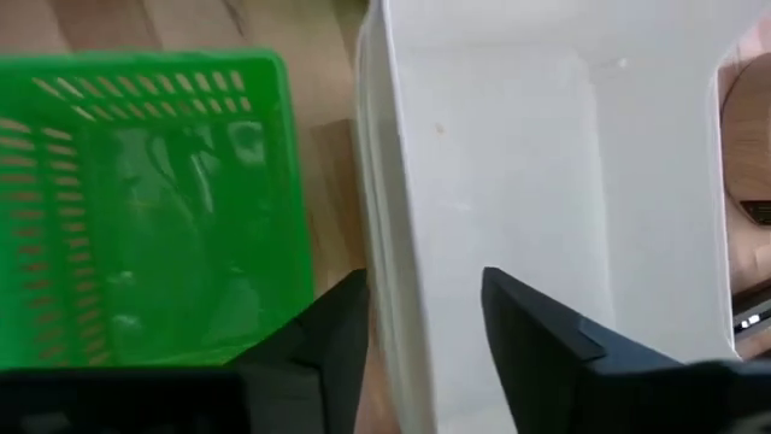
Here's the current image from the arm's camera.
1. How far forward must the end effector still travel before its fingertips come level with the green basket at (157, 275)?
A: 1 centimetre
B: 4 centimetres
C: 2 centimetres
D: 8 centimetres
D
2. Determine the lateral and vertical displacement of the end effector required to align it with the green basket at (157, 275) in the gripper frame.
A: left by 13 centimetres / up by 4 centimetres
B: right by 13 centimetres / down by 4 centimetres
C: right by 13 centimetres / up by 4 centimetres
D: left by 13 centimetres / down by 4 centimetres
D
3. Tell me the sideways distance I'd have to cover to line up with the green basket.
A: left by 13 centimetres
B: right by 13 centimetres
A
